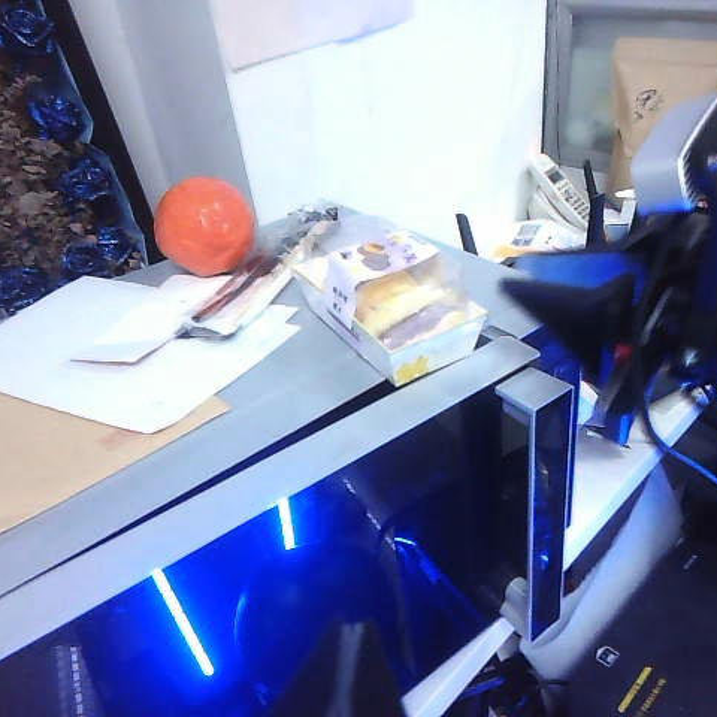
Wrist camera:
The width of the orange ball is 75 mm.
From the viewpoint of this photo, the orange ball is 522 mm away.
